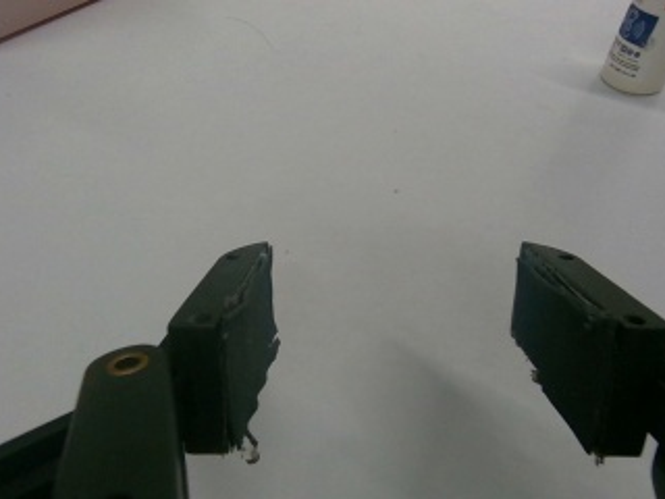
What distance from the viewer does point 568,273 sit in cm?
8.2

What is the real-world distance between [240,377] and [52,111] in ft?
0.685

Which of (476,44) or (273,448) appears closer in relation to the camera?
(273,448)

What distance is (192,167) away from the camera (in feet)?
0.632

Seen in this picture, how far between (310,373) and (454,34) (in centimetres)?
22.7

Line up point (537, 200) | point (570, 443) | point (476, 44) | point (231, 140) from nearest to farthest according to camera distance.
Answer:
point (570, 443)
point (537, 200)
point (231, 140)
point (476, 44)

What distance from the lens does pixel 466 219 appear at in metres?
0.169

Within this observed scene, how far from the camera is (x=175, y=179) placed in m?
0.188

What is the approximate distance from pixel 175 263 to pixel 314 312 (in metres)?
0.053

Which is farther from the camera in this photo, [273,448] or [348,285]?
[348,285]

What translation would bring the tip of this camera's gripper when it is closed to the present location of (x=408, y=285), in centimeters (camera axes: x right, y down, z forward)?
(1.1, 0.6, 3.8)

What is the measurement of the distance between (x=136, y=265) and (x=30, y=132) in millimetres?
106

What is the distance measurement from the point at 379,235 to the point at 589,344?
99mm

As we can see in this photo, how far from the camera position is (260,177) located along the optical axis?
0.613ft

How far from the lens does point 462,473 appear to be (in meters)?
0.112

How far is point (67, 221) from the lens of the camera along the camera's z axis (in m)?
0.175

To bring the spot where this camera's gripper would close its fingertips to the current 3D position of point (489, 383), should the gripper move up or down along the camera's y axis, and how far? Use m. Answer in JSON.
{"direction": "down", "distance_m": 0.032}

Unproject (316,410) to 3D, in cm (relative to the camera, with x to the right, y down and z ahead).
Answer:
(-0.4, 4.4, 12.5)

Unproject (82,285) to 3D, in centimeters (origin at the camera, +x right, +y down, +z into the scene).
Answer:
(-8.4, 1.2, 15.5)

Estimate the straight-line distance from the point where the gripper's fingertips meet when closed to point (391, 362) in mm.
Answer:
34

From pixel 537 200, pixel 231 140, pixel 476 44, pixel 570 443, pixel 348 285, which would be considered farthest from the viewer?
pixel 476 44

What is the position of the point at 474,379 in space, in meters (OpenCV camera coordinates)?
(0.041, 0.037, 0.128)

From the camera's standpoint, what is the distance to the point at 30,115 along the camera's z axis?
221 millimetres

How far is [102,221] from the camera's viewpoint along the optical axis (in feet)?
0.571

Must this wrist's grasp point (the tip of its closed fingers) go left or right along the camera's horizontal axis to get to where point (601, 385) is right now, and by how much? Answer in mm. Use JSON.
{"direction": "right", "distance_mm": 28}

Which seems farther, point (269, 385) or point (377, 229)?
point (377, 229)

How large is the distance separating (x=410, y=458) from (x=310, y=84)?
0.185 meters
